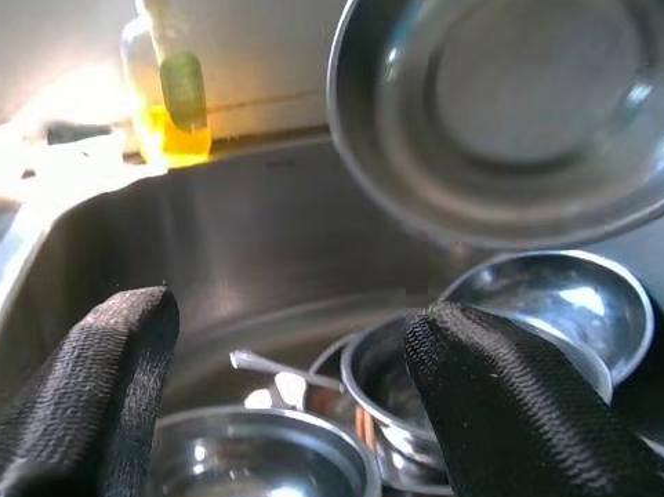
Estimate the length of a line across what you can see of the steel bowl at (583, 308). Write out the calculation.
Actual size ≈ 13.3 cm
Opposite edges: (490, 261), (650, 342)
Size in the image = √((650 − 490)² + (342 − 261)²) = 179 px
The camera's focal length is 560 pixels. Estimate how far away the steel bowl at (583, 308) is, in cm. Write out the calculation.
Distance = focal length × actual size ÷ size in the image = 560 × 13.3 ÷ 179 = 41.6 cm
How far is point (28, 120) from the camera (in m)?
0.557
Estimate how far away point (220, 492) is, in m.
0.327
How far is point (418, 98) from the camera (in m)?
0.299
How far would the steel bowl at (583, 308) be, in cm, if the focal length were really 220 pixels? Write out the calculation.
Distance = focal length × actual size ÷ size in the image = 220 × 13.3 ÷ 179 = 16.3 cm
